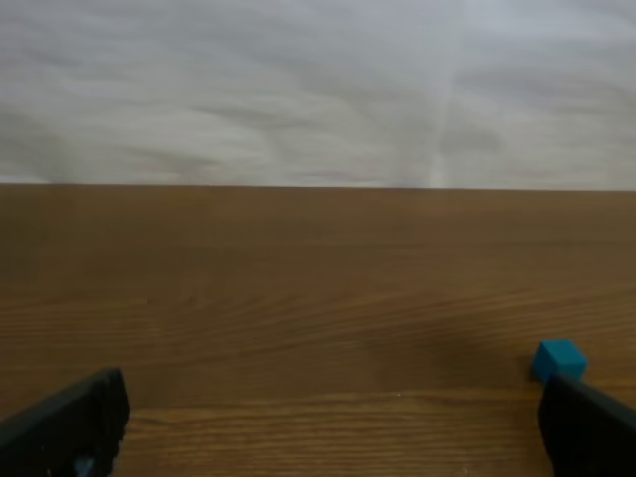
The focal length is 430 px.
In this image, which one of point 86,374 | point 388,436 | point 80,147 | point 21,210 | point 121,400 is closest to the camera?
point 121,400

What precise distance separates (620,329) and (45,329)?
1.662ft

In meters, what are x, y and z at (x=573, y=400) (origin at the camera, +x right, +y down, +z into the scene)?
(0.049, 0.031, 0.081)

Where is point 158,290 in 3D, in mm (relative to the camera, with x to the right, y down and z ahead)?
(-149, 49, 406)

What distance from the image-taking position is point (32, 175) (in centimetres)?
59.4

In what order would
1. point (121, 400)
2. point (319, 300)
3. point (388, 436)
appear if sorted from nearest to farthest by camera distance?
point (121, 400)
point (388, 436)
point (319, 300)

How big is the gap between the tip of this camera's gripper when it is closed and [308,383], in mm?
235

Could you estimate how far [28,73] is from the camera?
1.744 ft

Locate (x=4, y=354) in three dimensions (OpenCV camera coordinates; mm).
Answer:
(-238, 88, 329)

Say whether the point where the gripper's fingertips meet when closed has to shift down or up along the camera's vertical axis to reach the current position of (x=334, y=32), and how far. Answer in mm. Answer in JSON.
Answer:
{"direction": "up", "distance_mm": 299}

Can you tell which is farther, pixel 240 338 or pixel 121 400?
pixel 240 338

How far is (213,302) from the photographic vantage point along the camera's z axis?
0.397 meters

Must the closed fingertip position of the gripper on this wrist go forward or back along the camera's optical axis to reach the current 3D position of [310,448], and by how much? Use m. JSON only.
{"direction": "forward", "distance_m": 0.177}

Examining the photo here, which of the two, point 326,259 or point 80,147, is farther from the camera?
point 80,147

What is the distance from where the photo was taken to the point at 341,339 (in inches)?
14.26

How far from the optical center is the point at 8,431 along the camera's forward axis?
6.9cm

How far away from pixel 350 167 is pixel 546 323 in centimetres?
35.1

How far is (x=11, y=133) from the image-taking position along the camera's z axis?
0.564 metres

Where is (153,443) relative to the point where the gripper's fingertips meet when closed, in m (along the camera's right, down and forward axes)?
(-0.106, 0.093, 0.175)

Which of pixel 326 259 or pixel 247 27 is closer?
pixel 326 259

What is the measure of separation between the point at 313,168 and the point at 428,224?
19.0 cm

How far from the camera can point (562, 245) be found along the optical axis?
52.6 centimetres

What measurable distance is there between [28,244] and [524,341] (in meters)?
0.506

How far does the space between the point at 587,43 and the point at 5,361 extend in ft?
2.461

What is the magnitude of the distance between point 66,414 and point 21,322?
1.135ft

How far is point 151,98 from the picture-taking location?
0.564 meters

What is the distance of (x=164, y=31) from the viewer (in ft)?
1.727
